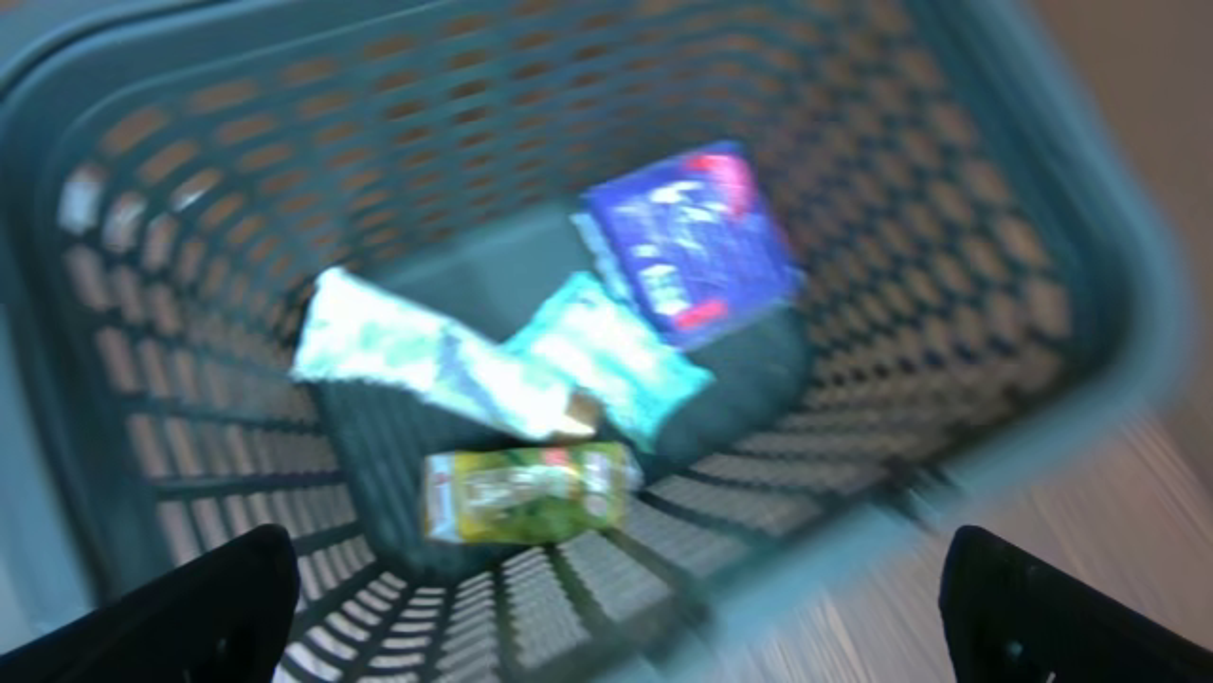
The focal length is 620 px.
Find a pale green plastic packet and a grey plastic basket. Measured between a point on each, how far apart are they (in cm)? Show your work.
Pale green plastic packet: pixel (588, 334), depth ≈ 46.0 cm
Grey plastic basket: pixel (251, 143), depth ≈ 28.3 cm
Offset across the image ≈ 17.4 cm
Depth offset = 46.0 - 28.3 = 17.7 cm
Straight-line distance = sqrt(offset across the image^2 + depth offset^2) = sqrt(17.4^2 + 17.7^2) = 24.8 cm
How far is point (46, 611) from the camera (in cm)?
18.6
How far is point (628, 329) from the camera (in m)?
0.457
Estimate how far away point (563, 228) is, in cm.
49.4
